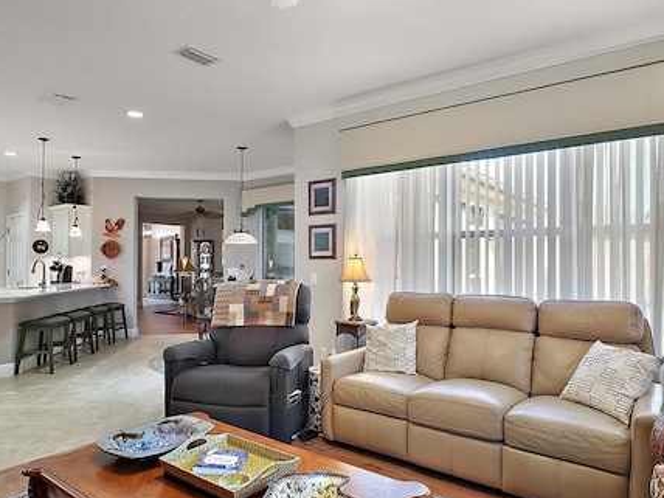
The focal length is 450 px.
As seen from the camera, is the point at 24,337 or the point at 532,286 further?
the point at 24,337

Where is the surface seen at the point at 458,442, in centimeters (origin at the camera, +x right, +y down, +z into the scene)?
(73, 111, 254)

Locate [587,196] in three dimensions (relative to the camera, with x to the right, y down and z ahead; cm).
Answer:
(176, -36, 307)

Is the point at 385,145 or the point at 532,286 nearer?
the point at 532,286

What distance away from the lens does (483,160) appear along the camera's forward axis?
3554 millimetres

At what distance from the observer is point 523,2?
2640mm

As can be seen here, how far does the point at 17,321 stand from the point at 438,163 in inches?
196

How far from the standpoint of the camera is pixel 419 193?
3920 millimetres

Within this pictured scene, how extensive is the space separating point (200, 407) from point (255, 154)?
14.2 feet

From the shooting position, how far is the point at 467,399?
2537mm

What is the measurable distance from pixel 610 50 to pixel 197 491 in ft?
11.5

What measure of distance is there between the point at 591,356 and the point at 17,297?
18.4ft

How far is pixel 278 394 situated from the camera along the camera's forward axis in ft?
9.78

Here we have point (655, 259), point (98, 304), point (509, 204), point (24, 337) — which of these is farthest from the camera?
point (98, 304)

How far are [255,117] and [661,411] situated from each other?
13.9 feet

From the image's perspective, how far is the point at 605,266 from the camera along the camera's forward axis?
3.00 m

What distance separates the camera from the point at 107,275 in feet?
25.4

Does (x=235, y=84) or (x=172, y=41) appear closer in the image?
(x=172, y=41)

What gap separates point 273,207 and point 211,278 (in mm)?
2822

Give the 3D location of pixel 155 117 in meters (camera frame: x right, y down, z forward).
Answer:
(-1.87, -1.40, 4.88)

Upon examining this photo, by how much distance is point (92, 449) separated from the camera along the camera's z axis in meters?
1.87

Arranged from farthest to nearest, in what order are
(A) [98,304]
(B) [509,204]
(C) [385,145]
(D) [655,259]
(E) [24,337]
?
(A) [98,304] → (E) [24,337] → (C) [385,145] → (B) [509,204] → (D) [655,259]

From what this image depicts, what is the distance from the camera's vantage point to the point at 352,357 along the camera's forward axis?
330 cm
